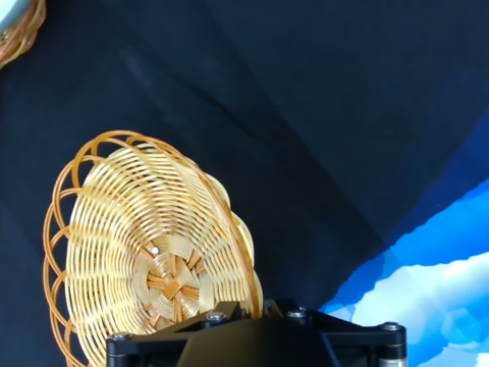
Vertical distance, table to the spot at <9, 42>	42 millimetres
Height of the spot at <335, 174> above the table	0 millimetres
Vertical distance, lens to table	327 millimetres
